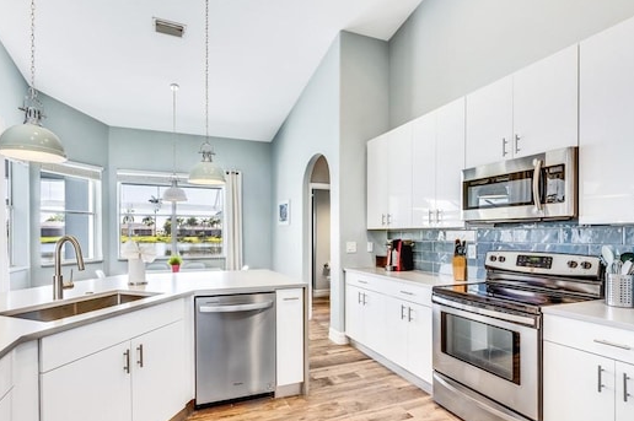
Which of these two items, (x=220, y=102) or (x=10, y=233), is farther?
(x=220, y=102)

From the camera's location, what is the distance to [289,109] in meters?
5.66

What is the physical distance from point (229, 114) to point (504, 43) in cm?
397

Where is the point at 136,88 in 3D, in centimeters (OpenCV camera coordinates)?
(-253, -169, 461)

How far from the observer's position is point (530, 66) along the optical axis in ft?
8.07

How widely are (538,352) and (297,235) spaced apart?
11.9ft

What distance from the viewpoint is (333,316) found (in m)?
4.10

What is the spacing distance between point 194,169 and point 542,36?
3016 mm

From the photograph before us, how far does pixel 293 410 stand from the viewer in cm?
241

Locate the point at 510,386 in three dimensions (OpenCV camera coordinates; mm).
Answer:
(1153, 1063, 2084)

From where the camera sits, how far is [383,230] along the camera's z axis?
13.5 feet

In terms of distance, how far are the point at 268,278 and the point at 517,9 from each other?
9.95ft

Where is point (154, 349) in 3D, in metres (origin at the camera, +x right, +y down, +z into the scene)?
(-0.98, 0.84, 1.91)

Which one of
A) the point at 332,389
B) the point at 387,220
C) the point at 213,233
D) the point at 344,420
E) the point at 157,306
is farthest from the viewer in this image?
the point at 213,233

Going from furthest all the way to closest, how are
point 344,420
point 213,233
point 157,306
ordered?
point 213,233 > point 344,420 > point 157,306

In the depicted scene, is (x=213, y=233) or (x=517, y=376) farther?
(x=213, y=233)

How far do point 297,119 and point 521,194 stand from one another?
3.61 meters

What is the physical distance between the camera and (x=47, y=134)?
6.19 feet

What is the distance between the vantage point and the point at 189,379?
2.26m

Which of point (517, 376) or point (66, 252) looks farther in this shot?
point (66, 252)

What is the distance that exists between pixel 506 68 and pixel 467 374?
2.49 m

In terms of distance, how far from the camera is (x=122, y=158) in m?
5.74

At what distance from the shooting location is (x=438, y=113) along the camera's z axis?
10.5 feet
